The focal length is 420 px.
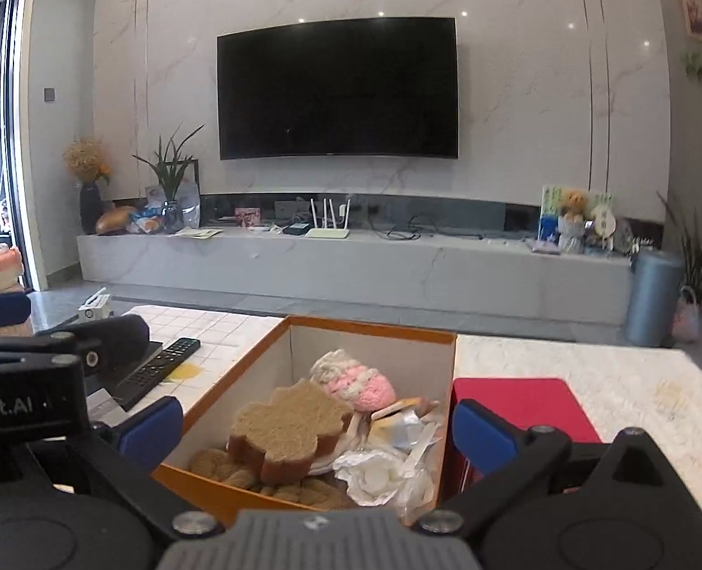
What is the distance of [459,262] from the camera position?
5.650ft

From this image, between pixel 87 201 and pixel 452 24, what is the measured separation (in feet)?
7.190

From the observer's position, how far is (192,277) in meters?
2.027

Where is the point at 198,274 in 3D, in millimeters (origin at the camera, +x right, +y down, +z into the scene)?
(-761, -56, 2012)

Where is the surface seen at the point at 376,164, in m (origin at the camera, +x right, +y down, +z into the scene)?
(0.124, -0.561, 1.902)

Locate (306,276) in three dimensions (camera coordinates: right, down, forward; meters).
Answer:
(-0.200, -0.040, 1.892)

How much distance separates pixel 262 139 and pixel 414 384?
1681mm

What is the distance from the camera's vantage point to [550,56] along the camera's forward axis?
1554 mm

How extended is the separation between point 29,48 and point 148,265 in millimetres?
1585

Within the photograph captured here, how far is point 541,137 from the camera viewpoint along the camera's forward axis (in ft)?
5.547

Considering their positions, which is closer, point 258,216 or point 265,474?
point 265,474

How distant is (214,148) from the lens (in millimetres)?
2040

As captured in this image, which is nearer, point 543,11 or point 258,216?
point 543,11

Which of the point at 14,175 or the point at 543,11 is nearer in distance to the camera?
the point at 543,11

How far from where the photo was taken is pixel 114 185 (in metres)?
2.243

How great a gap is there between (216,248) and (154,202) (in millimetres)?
582

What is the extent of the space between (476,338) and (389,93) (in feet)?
4.476

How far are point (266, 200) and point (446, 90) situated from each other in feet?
3.413

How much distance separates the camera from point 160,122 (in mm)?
2050

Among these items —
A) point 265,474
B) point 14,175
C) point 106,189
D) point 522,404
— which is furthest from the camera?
point 106,189

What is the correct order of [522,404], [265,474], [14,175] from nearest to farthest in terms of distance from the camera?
[265,474], [522,404], [14,175]

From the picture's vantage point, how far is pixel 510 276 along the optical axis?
5.541 ft

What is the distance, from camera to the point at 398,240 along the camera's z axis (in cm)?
180.5
